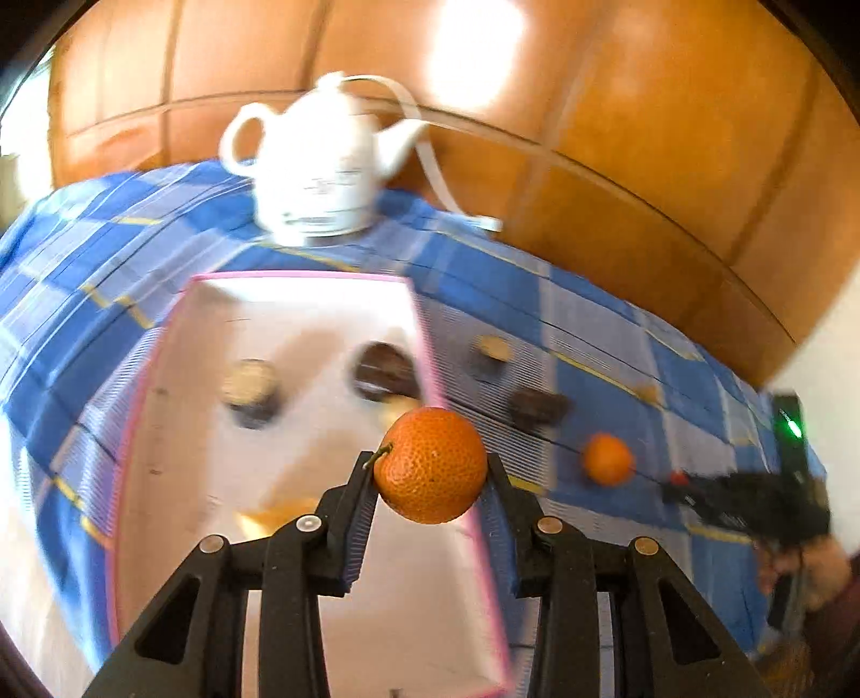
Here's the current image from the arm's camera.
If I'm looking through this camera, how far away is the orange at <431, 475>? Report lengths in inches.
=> 3.6 in from the camera.
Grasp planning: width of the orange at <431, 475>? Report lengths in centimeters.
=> I'd put it at 3.1 cm.
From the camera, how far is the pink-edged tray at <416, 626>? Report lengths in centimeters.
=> Its depth is about 13.7 cm.
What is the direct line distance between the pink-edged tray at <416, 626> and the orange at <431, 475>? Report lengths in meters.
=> Straight line: 0.113 m.
